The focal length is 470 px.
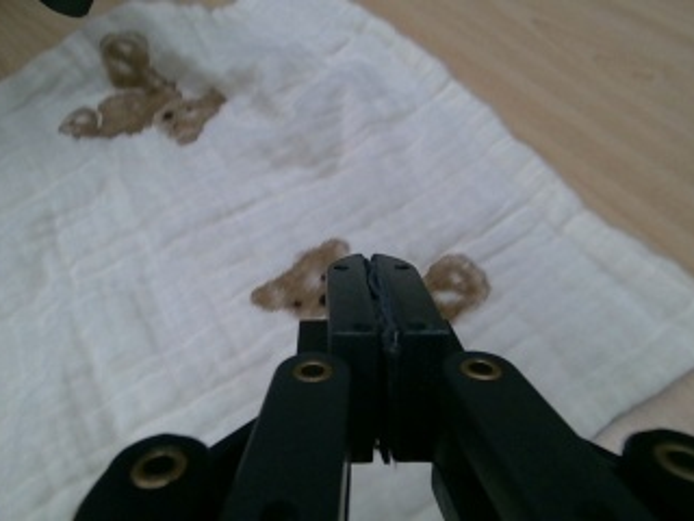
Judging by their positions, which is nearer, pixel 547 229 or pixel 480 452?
pixel 480 452

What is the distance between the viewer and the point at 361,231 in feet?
0.611

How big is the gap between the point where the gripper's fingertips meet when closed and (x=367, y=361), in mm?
38

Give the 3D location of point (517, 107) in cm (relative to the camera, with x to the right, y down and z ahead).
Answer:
(7.7, -7.0, 21.8)

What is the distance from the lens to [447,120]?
21.6 centimetres

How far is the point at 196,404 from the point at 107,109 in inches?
6.37

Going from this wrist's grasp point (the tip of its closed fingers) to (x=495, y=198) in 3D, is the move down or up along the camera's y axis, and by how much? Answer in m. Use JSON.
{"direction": "up", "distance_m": 0.031}

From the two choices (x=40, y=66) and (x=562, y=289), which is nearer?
(x=562, y=289)

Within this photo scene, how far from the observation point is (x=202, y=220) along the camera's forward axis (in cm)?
19.2

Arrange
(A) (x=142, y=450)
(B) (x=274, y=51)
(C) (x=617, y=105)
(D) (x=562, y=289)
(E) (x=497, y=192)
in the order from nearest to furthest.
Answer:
(A) (x=142, y=450) < (D) (x=562, y=289) < (E) (x=497, y=192) < (C) (x=617, y=105) < (B) (x=274, y=51)

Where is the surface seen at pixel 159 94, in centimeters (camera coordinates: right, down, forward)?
(-9.5, -8.4, 23.4)

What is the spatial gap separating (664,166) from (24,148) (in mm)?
286

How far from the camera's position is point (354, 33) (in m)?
0.253

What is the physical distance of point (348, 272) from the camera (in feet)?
0.318

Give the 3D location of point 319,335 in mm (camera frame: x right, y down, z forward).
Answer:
(-5, 14, 86)

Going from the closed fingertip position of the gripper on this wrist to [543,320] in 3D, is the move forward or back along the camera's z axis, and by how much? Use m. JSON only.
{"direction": "forward", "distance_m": 0.052}

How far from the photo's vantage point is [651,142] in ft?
0.668

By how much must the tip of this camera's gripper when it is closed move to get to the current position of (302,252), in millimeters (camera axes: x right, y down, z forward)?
(-21, -9, 69)

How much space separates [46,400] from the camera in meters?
0.154

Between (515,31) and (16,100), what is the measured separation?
10.34 inches

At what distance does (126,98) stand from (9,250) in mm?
95

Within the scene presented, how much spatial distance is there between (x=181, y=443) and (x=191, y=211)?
0.149m

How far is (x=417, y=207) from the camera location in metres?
0.191

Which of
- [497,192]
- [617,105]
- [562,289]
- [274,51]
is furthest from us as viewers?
[274,51]

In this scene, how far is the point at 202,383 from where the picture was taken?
156mm

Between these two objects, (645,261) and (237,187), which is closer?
(645,261)
